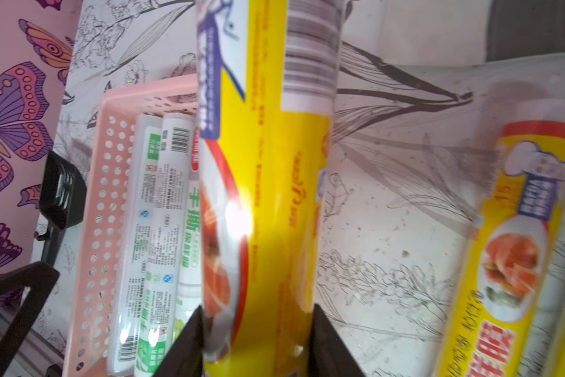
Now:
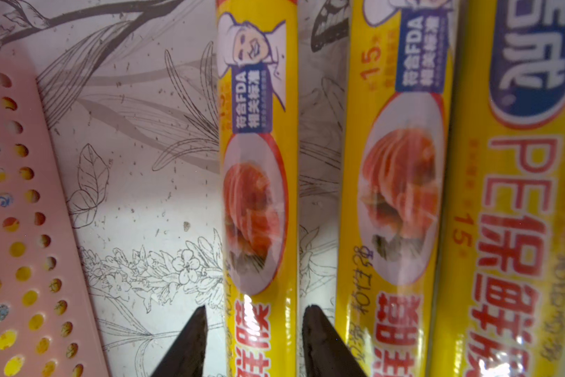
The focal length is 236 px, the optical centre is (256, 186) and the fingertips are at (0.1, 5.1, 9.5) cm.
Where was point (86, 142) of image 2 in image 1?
[334, 172]
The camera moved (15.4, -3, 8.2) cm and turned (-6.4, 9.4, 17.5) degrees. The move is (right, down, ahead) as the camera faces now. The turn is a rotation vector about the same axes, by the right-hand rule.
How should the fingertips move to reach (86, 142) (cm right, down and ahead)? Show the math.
Match in image 1: (334, 172)
Lens distortion: small
Without the rotation = (334, 172) rotated by (6.4, -9.4, -17.5) degrees = (283, 130)
Parallax in x = 283 − 86 = 197 px
Pixels from centre = 283 − 256 = 27 px
Depth = (focal length × move right − pixels from centre × move ahead) ÷ parallax = (236 × 15.4 − 27 × 8.2) ÷ 197 = (3634.4 − 221.4) ÷ 197 = 3413 ÷ 197 = 17.3 cm
Right of the camera ≈ -12.5 cm
Down from the camera ≈ -3.0 cm
From the fingertips = (right, down, depth) − fingertips = (-12.5, -3.0, 17.3) − (0.1, 5.1, 9.5) = (-12.6, -8.1, 7.8) cm
Would the fingertips close on that exact spot? no
